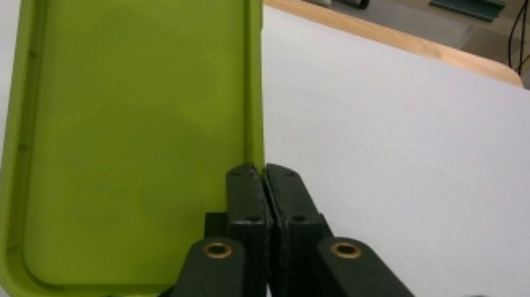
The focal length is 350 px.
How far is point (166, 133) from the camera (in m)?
0.108
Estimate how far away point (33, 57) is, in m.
0.104
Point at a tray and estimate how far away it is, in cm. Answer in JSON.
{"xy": [134, 119], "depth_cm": 10.8}
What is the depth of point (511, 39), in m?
1.192
